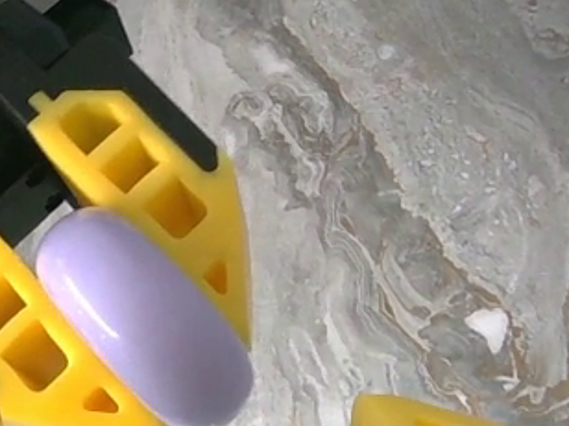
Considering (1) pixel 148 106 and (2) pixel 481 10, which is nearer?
(1) pixel 148 106

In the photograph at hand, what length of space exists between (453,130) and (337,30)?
11.2cm

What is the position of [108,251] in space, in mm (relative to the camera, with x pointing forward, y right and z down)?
(126, -31, 7)

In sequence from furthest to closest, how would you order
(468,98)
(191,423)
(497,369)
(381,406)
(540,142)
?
(468,98), (540,142), (497,369), (191,423), (381,406)

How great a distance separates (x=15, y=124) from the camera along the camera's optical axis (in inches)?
6.12

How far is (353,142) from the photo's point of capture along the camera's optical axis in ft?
1.454

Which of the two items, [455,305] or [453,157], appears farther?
[453,157]

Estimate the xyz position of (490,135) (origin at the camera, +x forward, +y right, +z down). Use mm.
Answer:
(409, 110, -43)

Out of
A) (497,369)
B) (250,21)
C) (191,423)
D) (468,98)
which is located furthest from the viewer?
(250,21)

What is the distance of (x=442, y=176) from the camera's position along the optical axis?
0.412 metres

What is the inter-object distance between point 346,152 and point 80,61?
0.992ft

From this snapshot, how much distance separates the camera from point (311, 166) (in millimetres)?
450

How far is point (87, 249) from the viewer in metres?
0.126

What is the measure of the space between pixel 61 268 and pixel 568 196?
31.2cm

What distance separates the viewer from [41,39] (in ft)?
0.497

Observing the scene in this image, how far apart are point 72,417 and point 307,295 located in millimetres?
290

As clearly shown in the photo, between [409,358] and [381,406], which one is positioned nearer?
[381,406]

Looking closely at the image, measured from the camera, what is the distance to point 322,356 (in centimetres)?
40.3

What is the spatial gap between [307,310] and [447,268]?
80 mm

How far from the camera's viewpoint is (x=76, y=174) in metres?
0.145

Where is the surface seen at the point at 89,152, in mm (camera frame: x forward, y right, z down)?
(155, -43, -13)

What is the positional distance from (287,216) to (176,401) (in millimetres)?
319

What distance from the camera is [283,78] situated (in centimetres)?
48.4
